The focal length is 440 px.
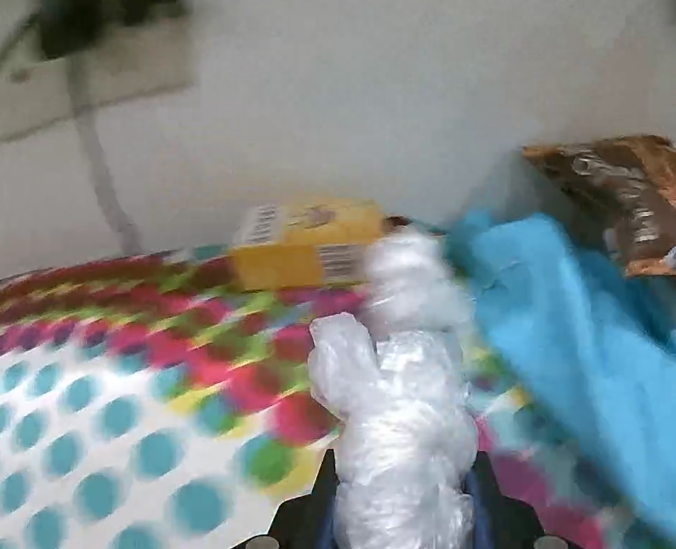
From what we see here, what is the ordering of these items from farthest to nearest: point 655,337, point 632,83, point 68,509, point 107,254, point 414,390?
point 107,254 > point 632,83 > point 655,337 > point 68,509 > point 414,390

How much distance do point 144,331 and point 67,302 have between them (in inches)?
3.53

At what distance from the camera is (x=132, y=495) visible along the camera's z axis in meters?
0.150

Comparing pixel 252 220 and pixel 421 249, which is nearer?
pixel 421 249

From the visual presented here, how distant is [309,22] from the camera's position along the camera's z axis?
0.745 feet

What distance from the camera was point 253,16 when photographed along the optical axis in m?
0.224

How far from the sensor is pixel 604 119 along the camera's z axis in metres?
0.246

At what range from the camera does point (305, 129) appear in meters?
0.266

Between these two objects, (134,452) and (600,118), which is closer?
(134,452)

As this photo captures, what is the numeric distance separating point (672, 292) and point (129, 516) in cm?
27.5

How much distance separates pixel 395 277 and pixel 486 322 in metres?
0.054

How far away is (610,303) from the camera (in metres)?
0.198

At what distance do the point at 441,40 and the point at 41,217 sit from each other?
0.313 m

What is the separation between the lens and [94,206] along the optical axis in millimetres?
293

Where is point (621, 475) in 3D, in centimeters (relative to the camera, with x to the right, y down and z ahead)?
(9.1, 6.3, 11.0)

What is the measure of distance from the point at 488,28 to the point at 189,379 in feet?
0.826

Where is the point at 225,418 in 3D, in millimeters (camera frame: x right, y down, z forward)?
(-50, 60, 180)

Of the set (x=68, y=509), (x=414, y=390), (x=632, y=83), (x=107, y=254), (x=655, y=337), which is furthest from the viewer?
(x=107, y=254)

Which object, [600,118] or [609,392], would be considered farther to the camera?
[600,118]

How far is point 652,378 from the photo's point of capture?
0.138 m

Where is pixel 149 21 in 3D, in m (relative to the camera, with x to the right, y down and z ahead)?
(-0.117, -0.156, 0.218)

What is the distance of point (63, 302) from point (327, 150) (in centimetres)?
20.9

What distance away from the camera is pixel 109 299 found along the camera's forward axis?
26.6 centimetres
